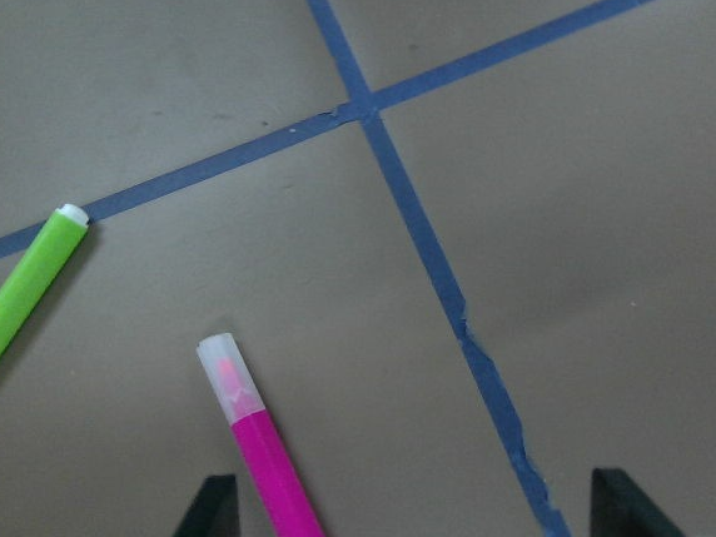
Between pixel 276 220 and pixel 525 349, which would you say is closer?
pixel 525 349

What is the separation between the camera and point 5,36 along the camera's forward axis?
11.66 inches

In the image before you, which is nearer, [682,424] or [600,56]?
[682,424]

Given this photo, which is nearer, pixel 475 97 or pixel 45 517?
pixel 45 517

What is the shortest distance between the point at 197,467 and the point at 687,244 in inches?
8.62

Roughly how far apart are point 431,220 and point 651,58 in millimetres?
130

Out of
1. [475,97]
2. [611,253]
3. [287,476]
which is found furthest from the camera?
[475,97]

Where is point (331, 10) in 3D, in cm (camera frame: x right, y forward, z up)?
(-1.3, 28.7, 12.6)

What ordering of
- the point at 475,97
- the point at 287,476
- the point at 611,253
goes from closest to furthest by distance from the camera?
1. the point at 287,476
2. the point at 611,253
3. the point at 475,97

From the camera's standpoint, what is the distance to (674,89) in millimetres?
261

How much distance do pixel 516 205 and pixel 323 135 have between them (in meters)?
0.09

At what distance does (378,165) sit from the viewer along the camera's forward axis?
260 millimetres

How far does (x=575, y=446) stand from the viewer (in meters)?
0.22

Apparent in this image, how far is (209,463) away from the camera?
0.746ft

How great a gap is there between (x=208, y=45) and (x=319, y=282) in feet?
0.44

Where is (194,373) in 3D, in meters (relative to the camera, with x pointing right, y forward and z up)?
(-0.067, 0.238, -0.043)

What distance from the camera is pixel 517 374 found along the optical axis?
0.753 feet

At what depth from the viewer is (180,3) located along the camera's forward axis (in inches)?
11.59

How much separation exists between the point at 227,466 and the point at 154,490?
1.16 inches

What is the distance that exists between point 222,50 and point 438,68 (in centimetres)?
10.5

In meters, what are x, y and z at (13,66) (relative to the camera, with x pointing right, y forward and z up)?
(-0.170, 0.290, 0.099)

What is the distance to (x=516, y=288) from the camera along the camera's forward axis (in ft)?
0.79

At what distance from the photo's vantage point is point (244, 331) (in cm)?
24.2
